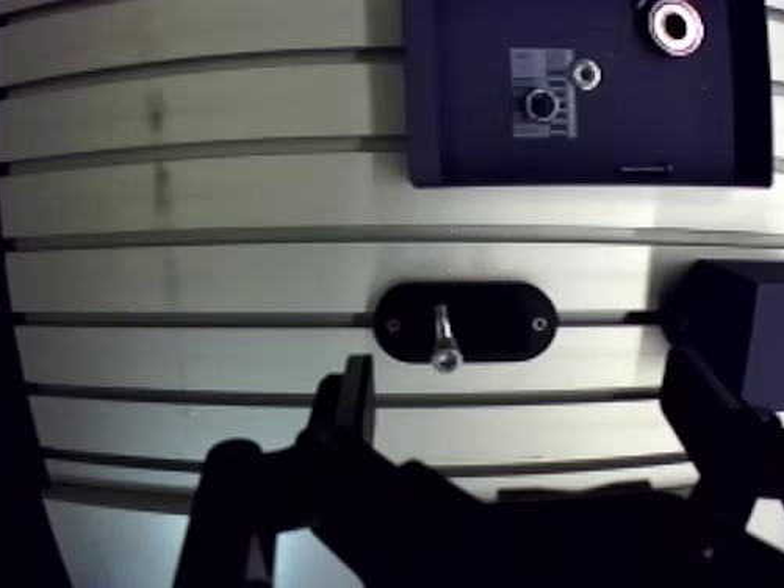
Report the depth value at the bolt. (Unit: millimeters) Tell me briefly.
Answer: 302 millimetres.
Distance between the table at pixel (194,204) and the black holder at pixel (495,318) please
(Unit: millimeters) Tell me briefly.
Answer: Somewhere around 182 millimetres.
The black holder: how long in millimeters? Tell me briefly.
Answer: That's around 105 millimetres.
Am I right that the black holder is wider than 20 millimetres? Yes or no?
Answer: Yes.
